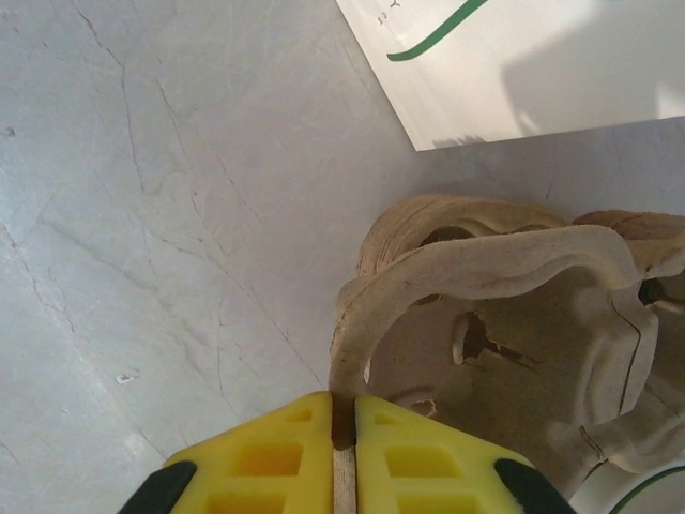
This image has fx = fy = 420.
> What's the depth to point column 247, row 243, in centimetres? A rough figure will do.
About 24 centimetres
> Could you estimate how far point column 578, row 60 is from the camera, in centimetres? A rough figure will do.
About 11 centimetres
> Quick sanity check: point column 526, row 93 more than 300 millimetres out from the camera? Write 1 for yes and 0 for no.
0
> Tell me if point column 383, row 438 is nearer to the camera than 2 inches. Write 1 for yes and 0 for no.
0
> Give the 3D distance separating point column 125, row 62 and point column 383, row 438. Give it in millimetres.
About 214 millimetres
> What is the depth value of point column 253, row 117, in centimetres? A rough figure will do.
About 22 centimetres
